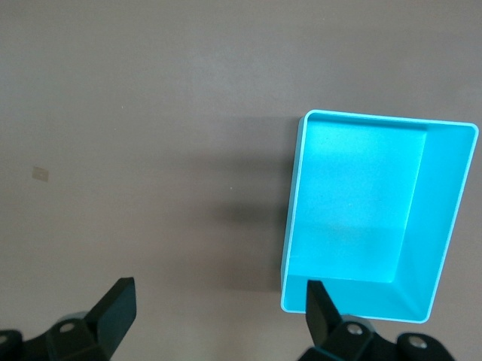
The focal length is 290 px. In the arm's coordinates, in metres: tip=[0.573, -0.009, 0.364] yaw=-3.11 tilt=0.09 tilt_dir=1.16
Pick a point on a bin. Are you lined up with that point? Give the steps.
Bin: pixel (444, 226)
Spot straight below the gripper: (242, 175)
Offset right in the image ~ 0.307 m
Offset up in the image ~ -0.065 m
Image right, in the arm's axes = (cos(yaw), sin(yaw)) = (cos(-3.11), sin(-3.11)) = (-1.000, -0.032)
Image up, in the arm's axes = (-sin(yaw), cos(yaw)) = (0.032, -1.000)
Move = offset right * image right + offset up * image up = 0.307 * (-1.000, -0.032) + (-0.065) * (0.032, -1.000) = (-0.309, 0.055) m
Target = tip + move = (0.573, -0.009) + (-0.309, 0.055) = (0.264, 0.046) m
Length of the move = sqrt((-0.309)**2 + 0.055**2) = 0.314 m
Lined up (within 0.02 m)? 0.314 >= 0.02, so no
